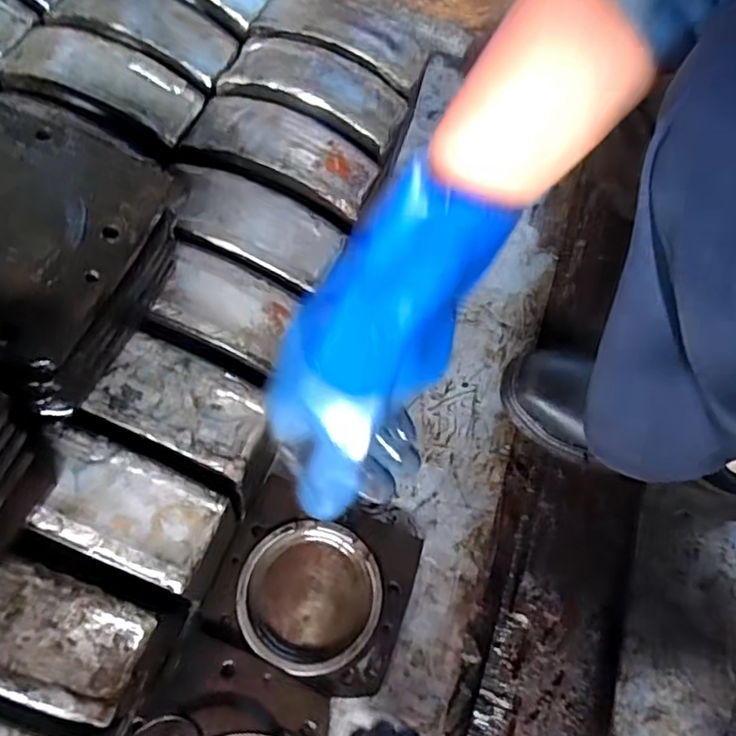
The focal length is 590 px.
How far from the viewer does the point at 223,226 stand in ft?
1.405

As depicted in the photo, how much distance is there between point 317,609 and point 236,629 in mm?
67

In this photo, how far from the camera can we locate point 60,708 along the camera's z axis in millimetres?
308

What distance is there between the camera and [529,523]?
1.725 ft

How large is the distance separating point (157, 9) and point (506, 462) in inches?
20.22

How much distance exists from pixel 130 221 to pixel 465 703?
440 mm

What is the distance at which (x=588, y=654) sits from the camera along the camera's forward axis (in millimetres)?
487

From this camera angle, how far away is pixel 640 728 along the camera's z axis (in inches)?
17.94

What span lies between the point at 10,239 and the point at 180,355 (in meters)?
0.116

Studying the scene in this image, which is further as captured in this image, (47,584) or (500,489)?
(500,489)

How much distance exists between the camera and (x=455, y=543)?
1.724 ft

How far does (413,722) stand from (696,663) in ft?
0.821

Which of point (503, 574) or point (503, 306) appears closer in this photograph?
point (503, 574)

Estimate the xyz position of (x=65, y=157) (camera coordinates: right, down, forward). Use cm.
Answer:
(-17.3, -12.0, 33.7)

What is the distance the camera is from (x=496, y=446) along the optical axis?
1.867 feet

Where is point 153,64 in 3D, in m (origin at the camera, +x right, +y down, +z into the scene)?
(-0.179, -0.253, 0.490)

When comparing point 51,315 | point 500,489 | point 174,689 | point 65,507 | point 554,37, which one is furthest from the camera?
point 500,489

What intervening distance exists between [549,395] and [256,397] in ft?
0.900

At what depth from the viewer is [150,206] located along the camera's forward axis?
13.20 inches

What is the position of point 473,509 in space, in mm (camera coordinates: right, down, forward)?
(97, 130, 541)

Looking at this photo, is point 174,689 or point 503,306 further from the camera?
point 503,306

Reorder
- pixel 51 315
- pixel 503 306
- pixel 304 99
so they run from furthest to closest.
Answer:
pixel 503 306, pixel 304 99, pixel 51 315

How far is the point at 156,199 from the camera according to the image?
339 millimetres
